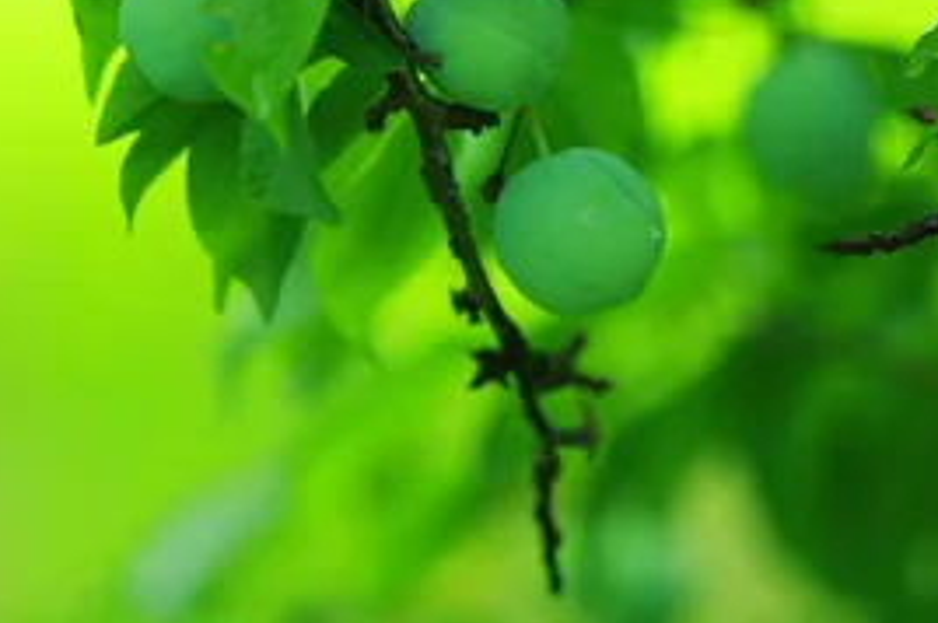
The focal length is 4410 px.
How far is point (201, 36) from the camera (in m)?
0.724
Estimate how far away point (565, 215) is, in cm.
75.8
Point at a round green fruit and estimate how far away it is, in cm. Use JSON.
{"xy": [176, 12], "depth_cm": 72.6}
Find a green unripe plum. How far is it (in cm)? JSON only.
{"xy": [579, 232], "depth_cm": 75.6}
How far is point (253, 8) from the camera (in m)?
0.705
